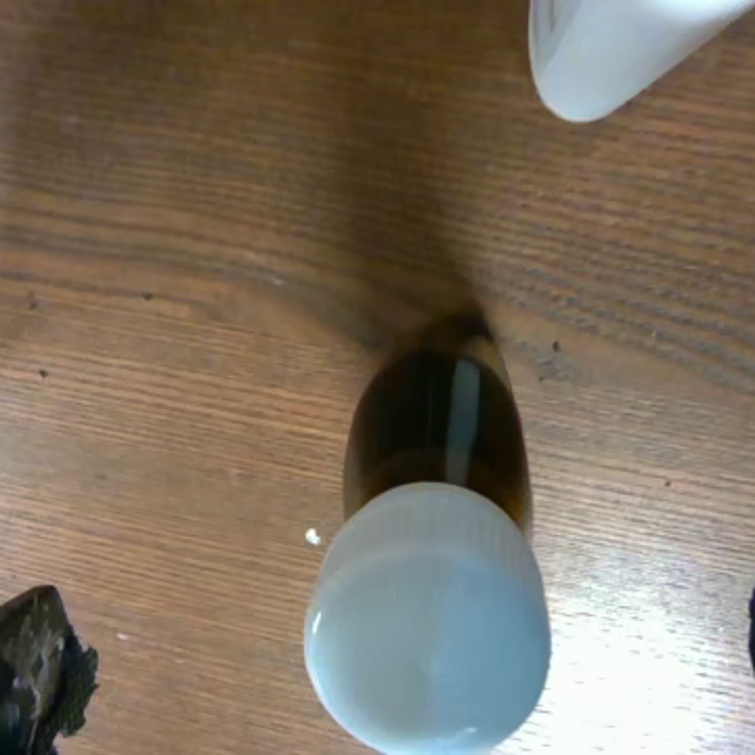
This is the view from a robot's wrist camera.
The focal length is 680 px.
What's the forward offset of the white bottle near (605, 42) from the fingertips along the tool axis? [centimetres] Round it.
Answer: 4 cm
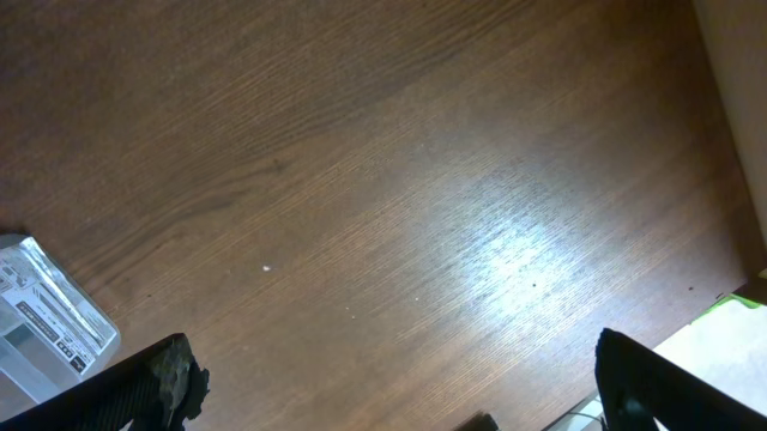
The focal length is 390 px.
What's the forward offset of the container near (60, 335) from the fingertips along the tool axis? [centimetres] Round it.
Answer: 12 cm
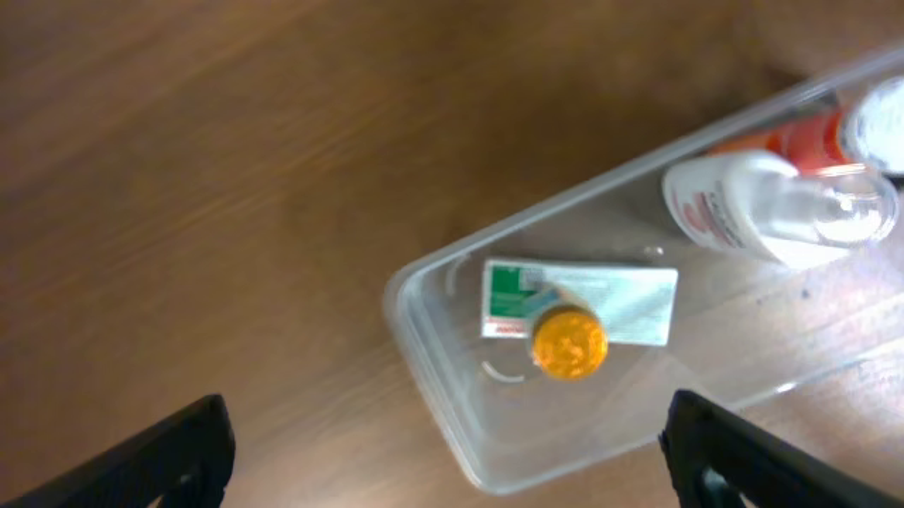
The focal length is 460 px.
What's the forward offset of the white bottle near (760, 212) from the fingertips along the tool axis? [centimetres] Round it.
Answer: 12 cm
